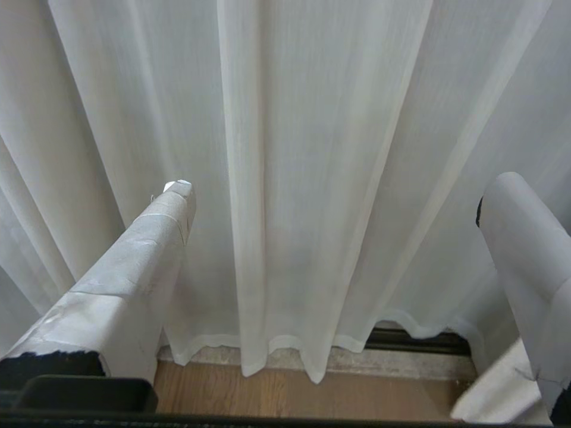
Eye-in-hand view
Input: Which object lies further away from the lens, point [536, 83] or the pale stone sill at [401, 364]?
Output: pale stone sill at [401, 364]
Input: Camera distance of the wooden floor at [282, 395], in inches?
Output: 39.9
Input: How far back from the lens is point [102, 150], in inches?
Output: 22.3
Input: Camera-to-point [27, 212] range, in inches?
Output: 22.7
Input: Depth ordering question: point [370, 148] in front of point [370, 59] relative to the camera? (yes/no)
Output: no
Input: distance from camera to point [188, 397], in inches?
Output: 40.0
